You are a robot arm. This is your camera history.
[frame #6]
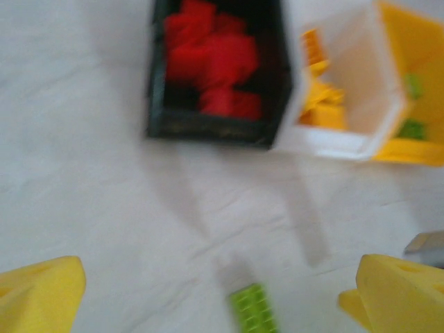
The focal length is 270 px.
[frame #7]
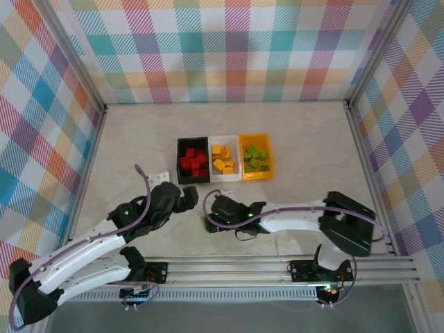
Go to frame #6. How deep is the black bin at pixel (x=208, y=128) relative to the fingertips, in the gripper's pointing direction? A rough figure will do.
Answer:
The along-axis distance from the fingertips to the black bin at pixel (x=208, y=128) works out to 16 centimeters.
